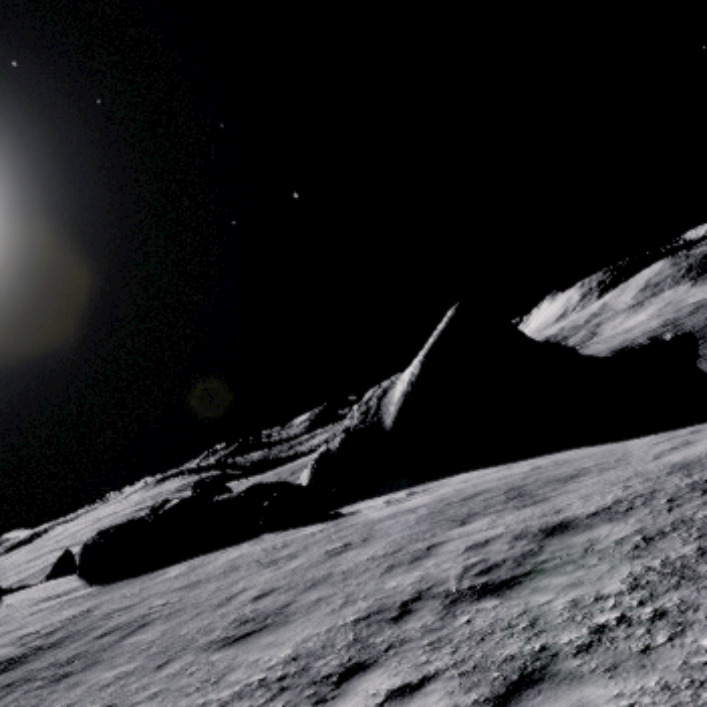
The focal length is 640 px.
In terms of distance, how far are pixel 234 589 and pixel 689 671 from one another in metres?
9.53

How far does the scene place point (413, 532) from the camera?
12122mm

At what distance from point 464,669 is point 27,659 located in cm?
1141

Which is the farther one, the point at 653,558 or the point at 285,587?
the point at 285,587

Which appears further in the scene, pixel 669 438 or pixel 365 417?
pixel 365 417

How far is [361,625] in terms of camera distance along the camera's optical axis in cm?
802

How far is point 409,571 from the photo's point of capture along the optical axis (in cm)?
962

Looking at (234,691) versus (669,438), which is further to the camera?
(669,438)

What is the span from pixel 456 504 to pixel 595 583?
6789mm

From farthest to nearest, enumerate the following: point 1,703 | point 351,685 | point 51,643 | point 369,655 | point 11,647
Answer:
point 11,647 > point 51,643 > point 1,703 > point 369,655 > point 351,685

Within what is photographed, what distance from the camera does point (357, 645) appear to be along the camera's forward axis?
7411mm

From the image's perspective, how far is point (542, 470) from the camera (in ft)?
50.0

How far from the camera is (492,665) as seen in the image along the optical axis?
19.1ft

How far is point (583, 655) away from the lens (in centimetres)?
547

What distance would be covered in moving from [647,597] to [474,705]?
6.99 feet

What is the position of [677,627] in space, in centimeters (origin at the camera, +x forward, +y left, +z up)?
(544, -271, -236)

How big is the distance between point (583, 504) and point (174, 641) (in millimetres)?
7140

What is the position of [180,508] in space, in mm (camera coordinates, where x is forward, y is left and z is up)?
(26355, 7495, -6808)

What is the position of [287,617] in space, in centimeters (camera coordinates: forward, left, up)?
(943, 105, -414)

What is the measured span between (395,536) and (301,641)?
4357 mm

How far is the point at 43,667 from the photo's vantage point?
38.3 feet

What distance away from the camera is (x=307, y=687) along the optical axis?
6682 mm

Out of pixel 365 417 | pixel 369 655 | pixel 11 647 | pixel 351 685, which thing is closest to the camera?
pixel 351 685
